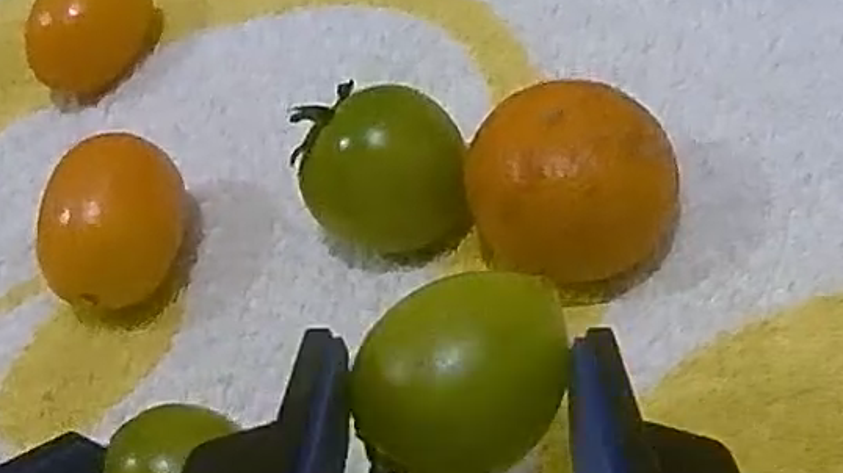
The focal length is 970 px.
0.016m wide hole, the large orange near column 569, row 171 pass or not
no
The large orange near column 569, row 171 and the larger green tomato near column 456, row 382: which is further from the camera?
large orange
